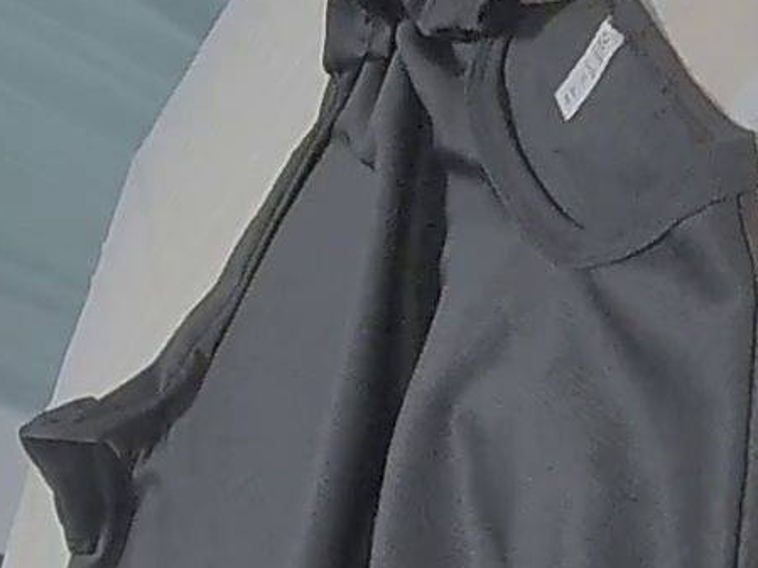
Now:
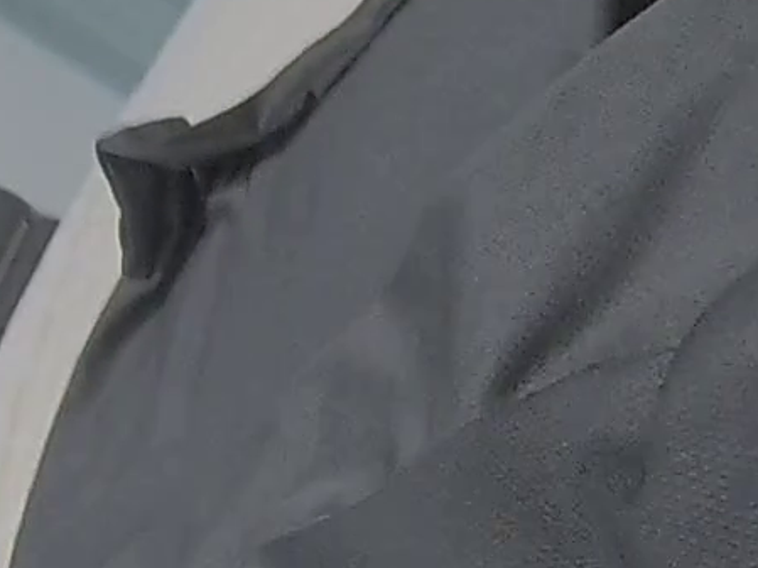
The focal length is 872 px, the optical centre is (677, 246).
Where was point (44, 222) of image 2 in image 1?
out of view
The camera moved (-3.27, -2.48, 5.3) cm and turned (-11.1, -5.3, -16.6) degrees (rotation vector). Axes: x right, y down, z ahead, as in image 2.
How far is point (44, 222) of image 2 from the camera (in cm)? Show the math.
Match in image 1: out of view, so can't triangulate
Depth by eye ≈ 210.9 cm
